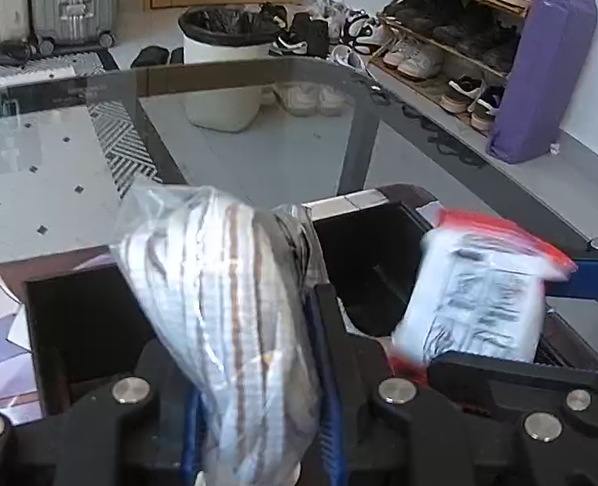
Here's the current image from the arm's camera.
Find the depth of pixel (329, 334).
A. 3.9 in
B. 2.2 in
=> A. 3.9 in
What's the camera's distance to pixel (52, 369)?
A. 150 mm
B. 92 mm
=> A. 150 mm
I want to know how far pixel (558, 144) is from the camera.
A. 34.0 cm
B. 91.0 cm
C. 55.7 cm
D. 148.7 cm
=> D. 148.7 cm
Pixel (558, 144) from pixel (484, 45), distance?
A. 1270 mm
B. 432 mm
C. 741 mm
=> B. 432 mm
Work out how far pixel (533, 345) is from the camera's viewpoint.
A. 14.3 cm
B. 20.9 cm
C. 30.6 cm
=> A. 14.3 cm
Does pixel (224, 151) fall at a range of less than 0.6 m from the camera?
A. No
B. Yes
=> A. No
